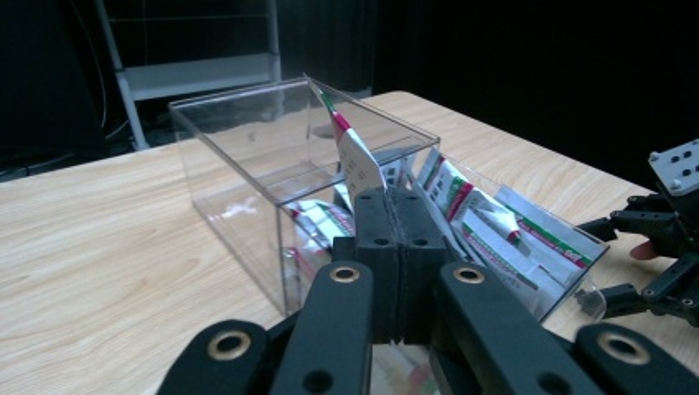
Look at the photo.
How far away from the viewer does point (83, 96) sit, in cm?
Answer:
128.3 cm
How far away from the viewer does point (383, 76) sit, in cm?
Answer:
153.0 cm
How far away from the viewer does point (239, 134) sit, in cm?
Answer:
37.1 cm
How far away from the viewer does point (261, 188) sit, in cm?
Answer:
22.4 cm
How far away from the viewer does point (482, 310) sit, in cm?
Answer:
6.1 cm
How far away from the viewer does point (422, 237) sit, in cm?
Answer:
8.3 cm
